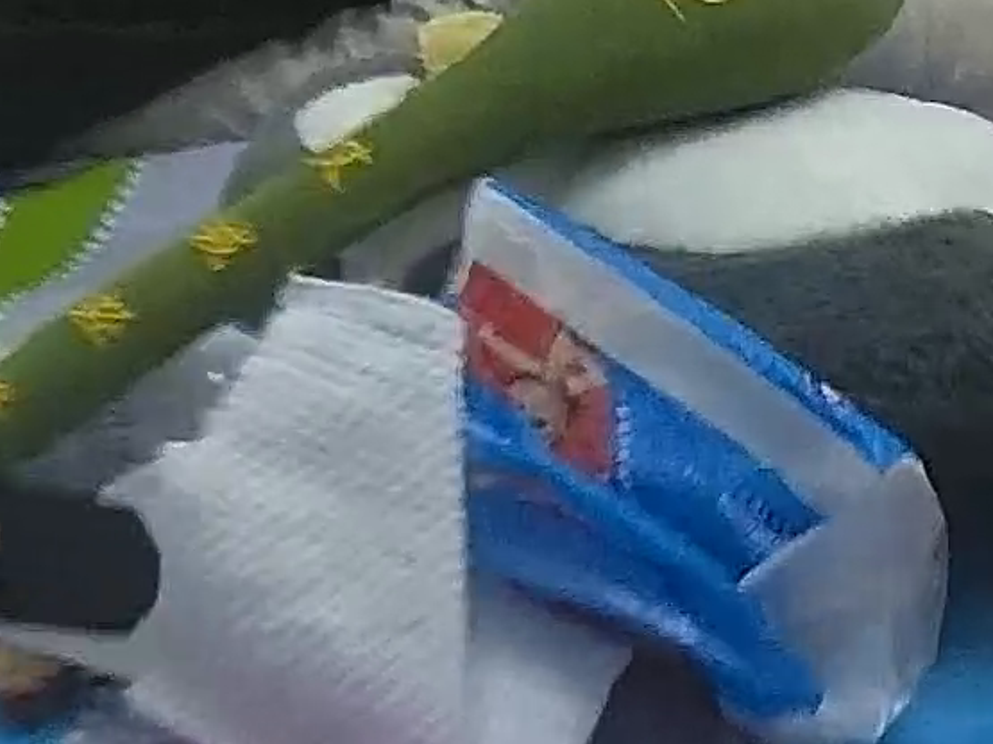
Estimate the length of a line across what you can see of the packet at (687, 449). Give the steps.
Physical size ~ 7.0 cm
Edges: (587, 614), (756, 338)
Apparent size = sqrt((756 - 587)**2 + (614 - 338)**2) = 324 px
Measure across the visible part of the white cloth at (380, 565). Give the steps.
Physical size ~ 10.7 cm
Edges: (174, 442), (605, 699)
Apparent size = sqrt((605 - 174)**2 + (699 - 442)**2) = 502 px
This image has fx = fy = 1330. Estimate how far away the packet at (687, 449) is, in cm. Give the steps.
Depth = focal length * physical size / apparent size = 1330 * 7.0 / 324 = 28.7 cm
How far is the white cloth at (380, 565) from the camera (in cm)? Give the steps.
Depth = focal length * physical size / apparent size = 1330 * 10.7 / 502 = 28.3 cm
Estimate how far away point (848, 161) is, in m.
0.333
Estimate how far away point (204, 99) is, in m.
0.585
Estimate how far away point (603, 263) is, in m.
0.306
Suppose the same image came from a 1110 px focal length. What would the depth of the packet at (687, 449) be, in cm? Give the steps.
Depth = focal length * physical size / apparent size = 1110 * 7.0 / 324 = 24.0 cm
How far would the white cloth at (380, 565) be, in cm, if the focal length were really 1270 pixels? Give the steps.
Depth = focal length * physical size / apparent size = 1270 * 10.7 / 502 = 27.1 cm
